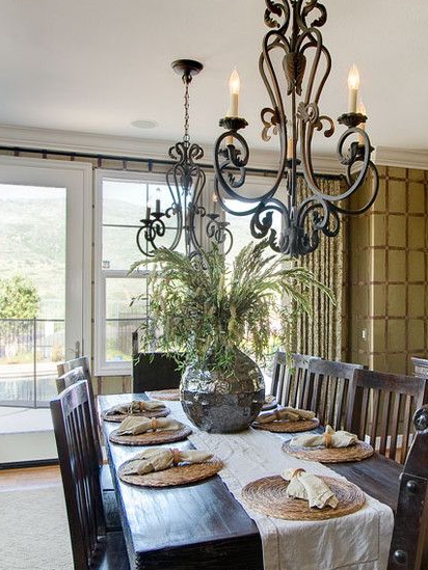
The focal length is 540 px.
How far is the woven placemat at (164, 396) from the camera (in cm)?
309.2
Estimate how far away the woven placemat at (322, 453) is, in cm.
190.8
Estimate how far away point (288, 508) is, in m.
1.47
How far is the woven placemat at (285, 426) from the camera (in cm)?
228.7
